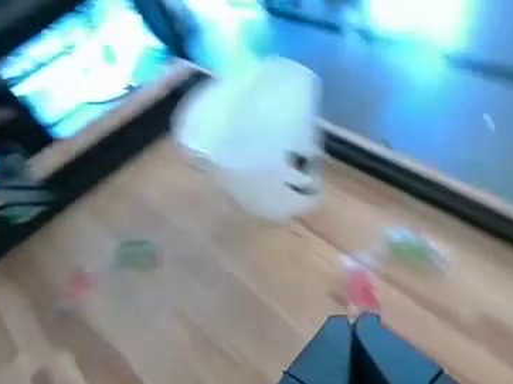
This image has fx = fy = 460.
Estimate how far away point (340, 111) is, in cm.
211.3
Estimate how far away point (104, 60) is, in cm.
279.5
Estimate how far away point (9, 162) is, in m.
0.700
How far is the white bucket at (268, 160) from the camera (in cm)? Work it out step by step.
Actual size ≈ 14.1 cm
Edge pixels: (177, 139), (319, 139)
Size in pixels = 319 − 177 = 142 px
Distance = focal length × actual size / size in pixels = 460 × 14.1 / 142 = 45.7 cm
